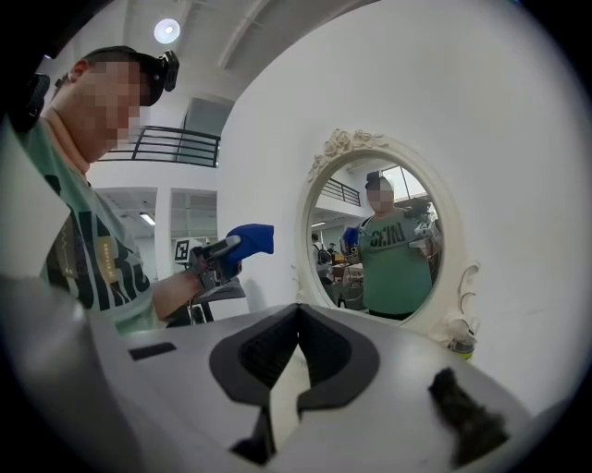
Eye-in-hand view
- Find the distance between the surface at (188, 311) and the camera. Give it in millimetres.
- It's about 530 mm away.
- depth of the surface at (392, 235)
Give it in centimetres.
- That's 34.8 cm.
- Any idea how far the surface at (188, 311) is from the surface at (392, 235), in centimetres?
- Close to 90.3 cm.
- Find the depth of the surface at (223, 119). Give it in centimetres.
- It's about 263.6 cm away.
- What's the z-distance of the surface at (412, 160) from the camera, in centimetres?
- Maybe 25.5 cm.
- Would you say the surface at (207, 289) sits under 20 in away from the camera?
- Yep.
